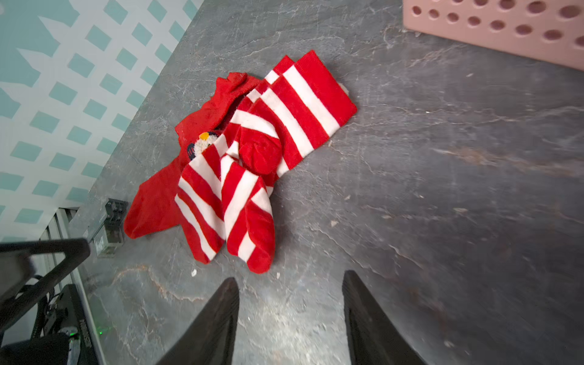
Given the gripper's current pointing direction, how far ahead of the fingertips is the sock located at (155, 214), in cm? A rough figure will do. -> Approximately 17 centimetres
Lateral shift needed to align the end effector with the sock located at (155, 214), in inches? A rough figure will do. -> 7 inches to the left
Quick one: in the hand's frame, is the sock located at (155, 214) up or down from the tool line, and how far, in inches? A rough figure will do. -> 3 inches down
